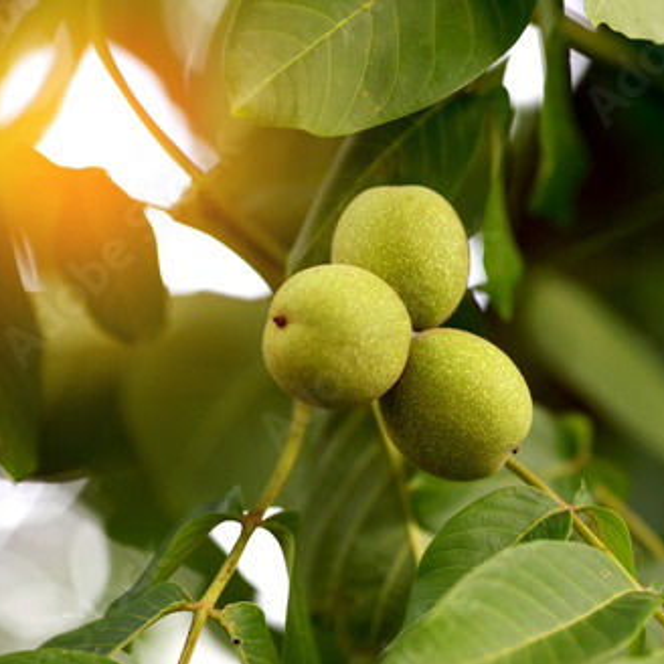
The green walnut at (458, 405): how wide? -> ~4.2 centimeters.
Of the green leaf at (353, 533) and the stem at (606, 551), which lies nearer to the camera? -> The stem.
